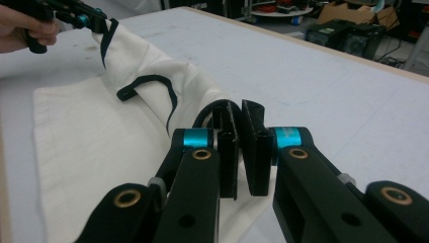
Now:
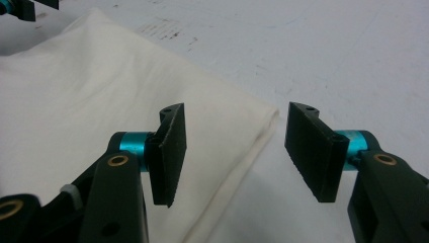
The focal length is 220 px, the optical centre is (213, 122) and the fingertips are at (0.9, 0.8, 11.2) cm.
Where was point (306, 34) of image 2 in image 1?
[315, 116]
